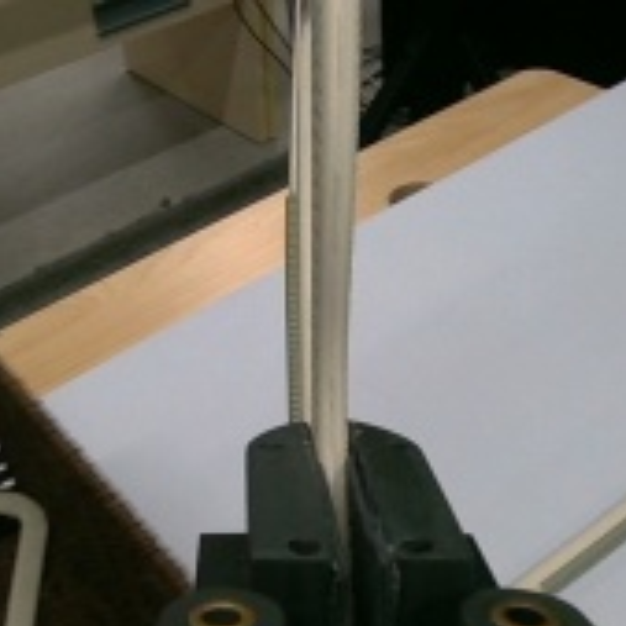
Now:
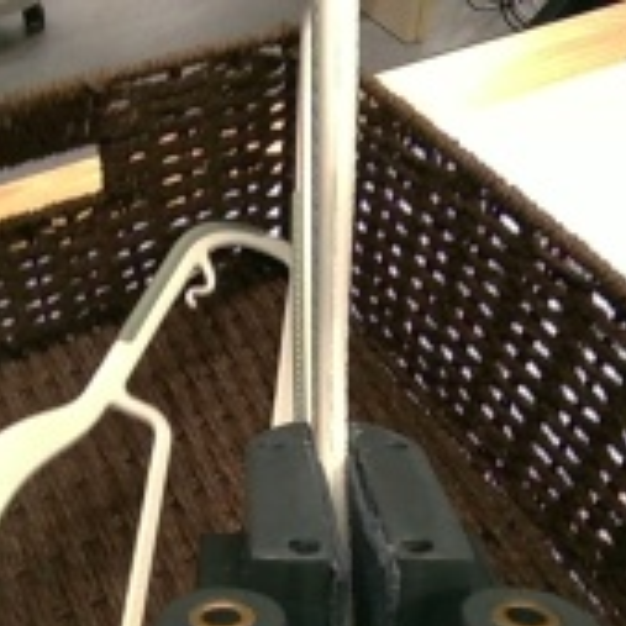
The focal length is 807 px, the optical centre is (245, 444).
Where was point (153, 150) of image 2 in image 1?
out of view
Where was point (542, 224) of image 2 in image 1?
[149, 542]
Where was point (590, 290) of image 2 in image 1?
hidden
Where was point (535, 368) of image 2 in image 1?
out of view
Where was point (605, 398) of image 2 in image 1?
out of view
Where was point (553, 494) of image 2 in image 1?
out of view
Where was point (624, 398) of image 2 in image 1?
out of view
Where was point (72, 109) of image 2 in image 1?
out of view
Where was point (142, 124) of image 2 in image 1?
out of view
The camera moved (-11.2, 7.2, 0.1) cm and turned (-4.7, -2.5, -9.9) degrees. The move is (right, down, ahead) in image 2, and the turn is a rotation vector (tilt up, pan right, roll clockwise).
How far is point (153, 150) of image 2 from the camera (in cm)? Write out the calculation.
Same point in image 1: out of view, so can't triangulate
Depth by eye ≈ 33.1 cm
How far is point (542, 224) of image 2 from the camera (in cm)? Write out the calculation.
Same point in image 1: (149, 542)
Lens distortion: small
Corrected for the turn = (149, 542) rotated by (4.7, 2.5, 9.9) degrees = (175, 461)
Disparity in x = 175 - 542 = -367 px
Pixels from centre = 175 - 245 = -70 px
Depth = (focal length * move right - pixels from centre * move ahead) / disparity = (807 * (-11.2) - (-70) * 0.1) / (-367) = (-9038.4 - (-7)) / (-367) = -9031.4 / (-367) = 24.6 cm
